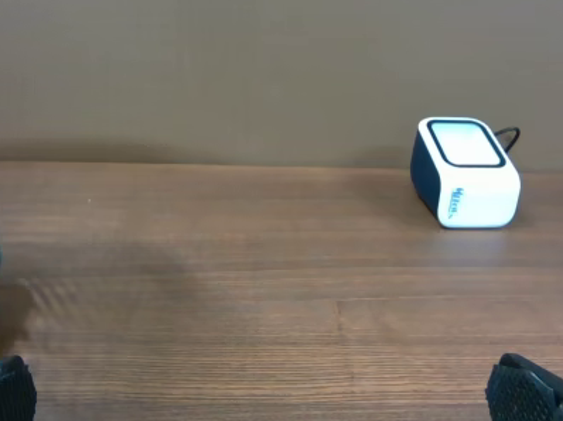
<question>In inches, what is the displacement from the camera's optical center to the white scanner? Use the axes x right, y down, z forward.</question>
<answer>8.2, -1.6, 18.7</answer>
